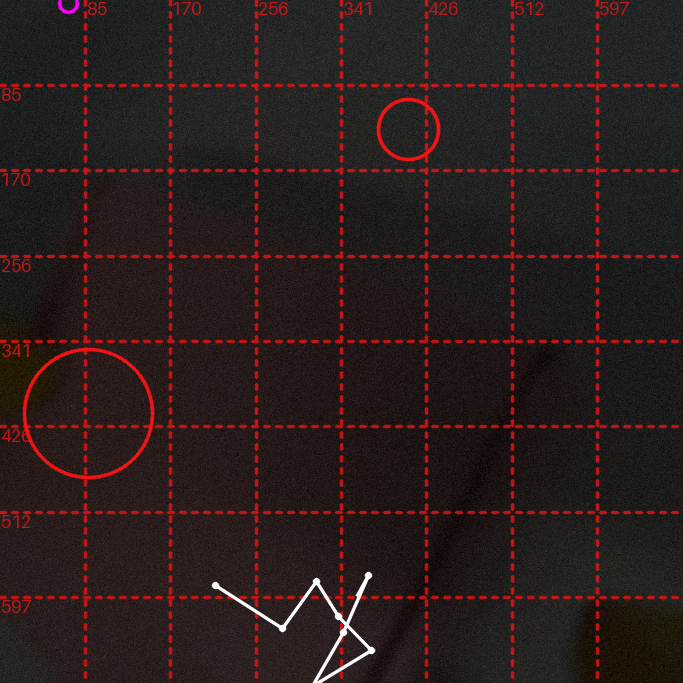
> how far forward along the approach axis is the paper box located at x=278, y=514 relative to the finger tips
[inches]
1.9 inches
